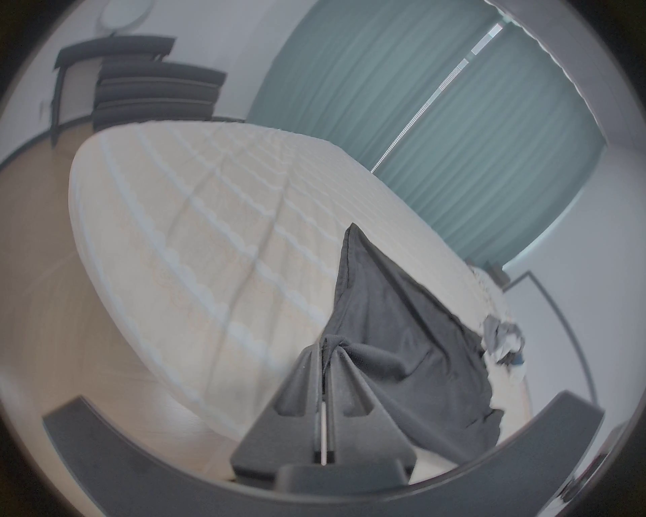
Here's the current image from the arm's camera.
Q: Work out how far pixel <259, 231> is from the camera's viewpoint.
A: 9.3 inches
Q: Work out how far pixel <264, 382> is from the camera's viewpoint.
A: 5.2 inches
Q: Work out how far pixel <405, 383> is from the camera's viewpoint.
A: 7.5 inches
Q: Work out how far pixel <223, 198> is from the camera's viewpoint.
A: 9.3 inches
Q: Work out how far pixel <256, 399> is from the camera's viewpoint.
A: 4.8 inches
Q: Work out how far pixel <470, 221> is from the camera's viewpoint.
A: 52.9 inches
